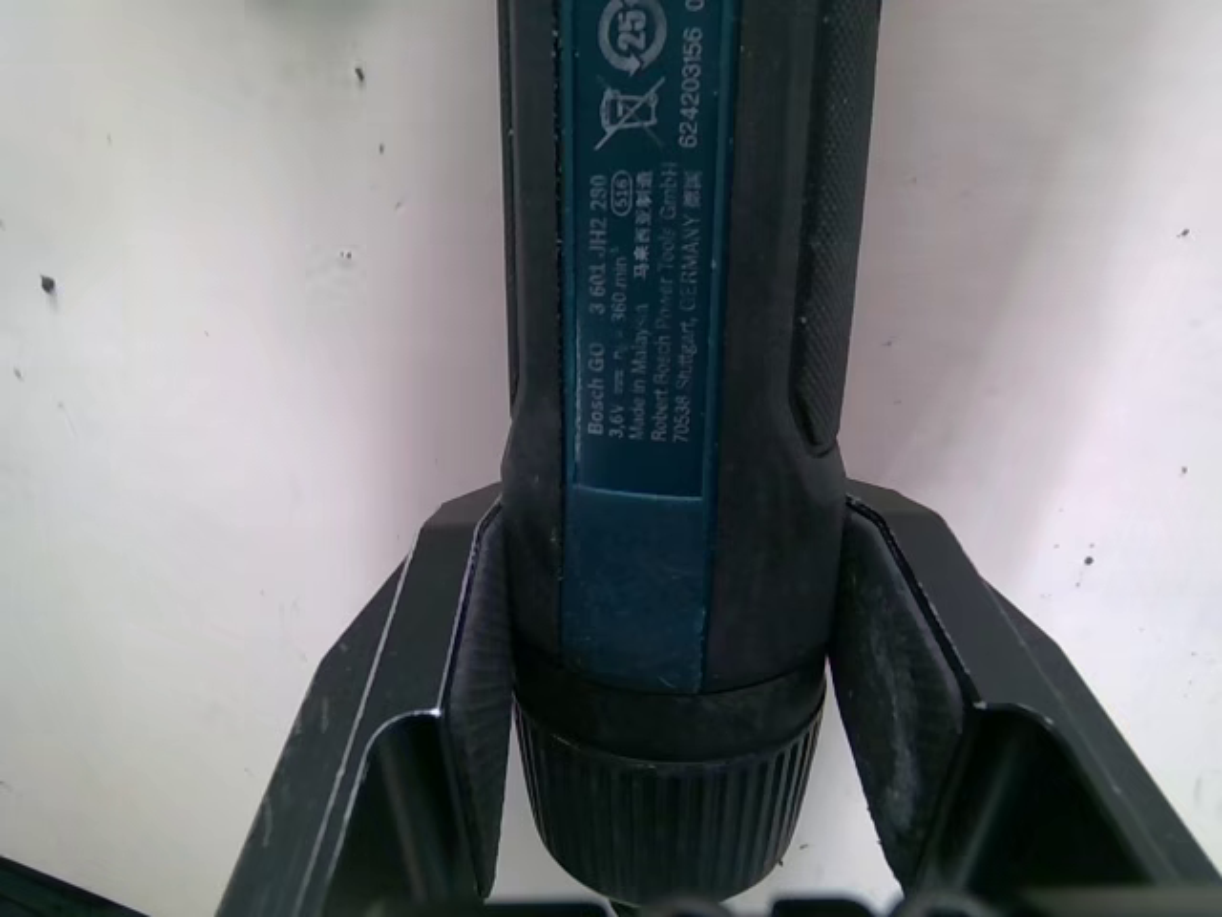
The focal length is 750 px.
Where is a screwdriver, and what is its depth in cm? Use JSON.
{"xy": [690, 134], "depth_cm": 6.1}
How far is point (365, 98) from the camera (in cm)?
9.7
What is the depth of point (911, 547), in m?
0.07
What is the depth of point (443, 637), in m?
0.07
